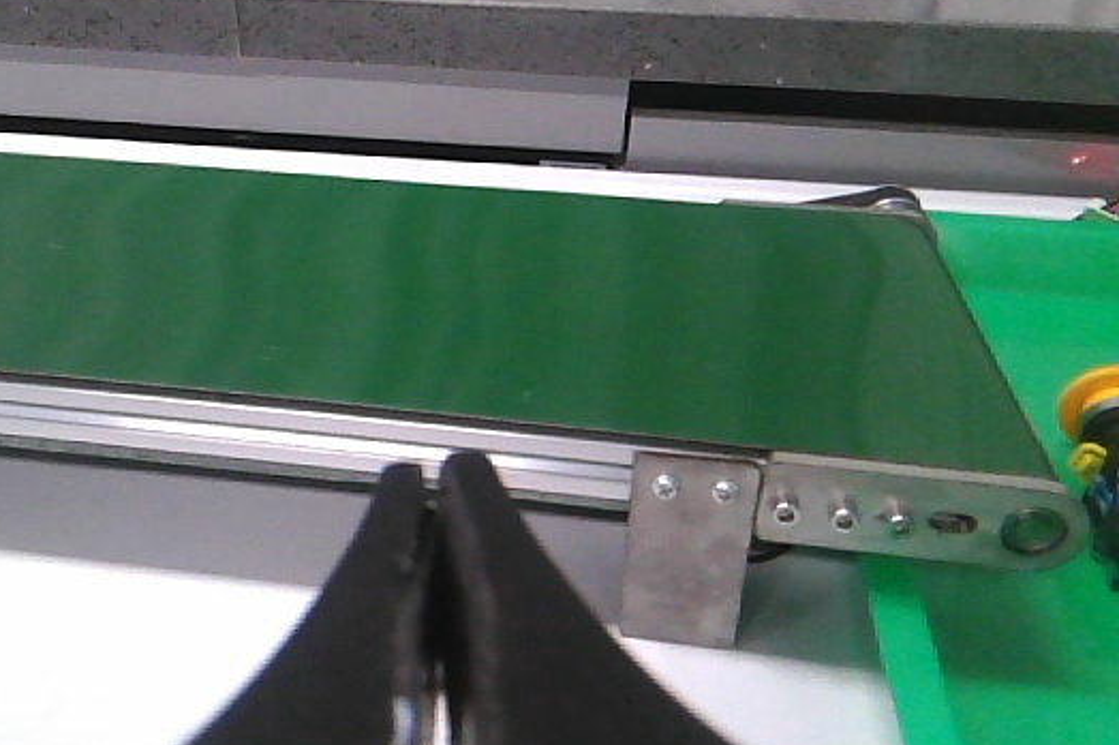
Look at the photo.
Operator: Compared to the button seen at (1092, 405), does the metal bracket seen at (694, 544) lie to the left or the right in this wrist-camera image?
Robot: left
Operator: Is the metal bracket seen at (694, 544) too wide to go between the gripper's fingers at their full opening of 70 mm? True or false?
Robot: false
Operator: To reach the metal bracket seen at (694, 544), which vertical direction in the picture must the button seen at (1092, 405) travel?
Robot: down
